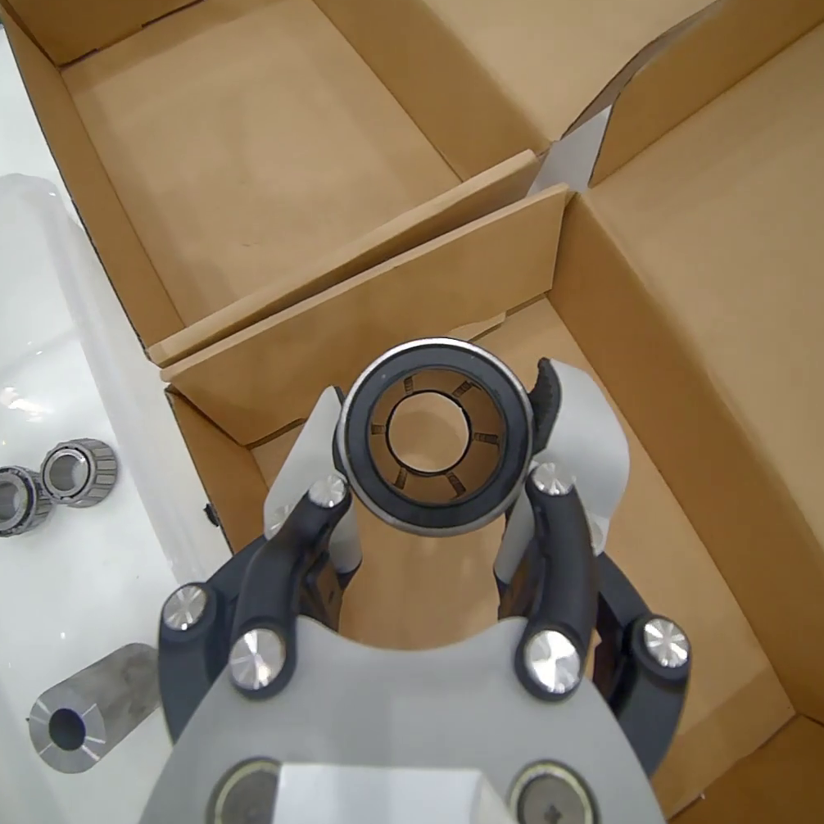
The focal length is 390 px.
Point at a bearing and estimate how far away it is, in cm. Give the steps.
Pixel: (362, 448)
Opposite edges: (406, 531), (466, 341)
Size in pixels = √((466 - 406)² + (531 - 341)²) = 199 px
Physical size ≈ 5.1 cm
Distance = focal length · physical size / size in pixels = 390 · 5.1 / 199 = 10.0 cm
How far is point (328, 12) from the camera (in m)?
0.274
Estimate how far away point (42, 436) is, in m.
0.220
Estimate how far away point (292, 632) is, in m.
0.061
